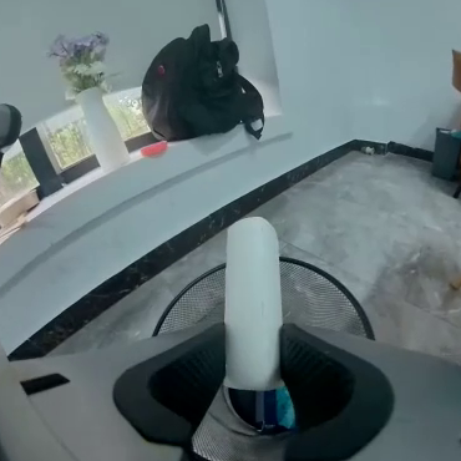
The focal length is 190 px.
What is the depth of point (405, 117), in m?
1.075
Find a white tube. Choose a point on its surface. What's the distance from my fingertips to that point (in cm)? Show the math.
Where the fingertips would meet: pixel (244, 319), depth ≈ 10.7 cm
White tube: pixel (253, 300), depth ≈ 10.9 cm
Forward = object depth - fingertip depth = 10.9 - 10.7 = 0.2 cm
Right of the fingertips ≈ 0.6 cm
Down from the fingertips ≈ -1.1 cm
Distance = √(forward² + right² + down²) = √(0.2² + 0.6² + (-1.1)²) = 1.3 cm
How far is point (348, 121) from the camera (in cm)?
123.3
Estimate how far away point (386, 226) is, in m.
0.640
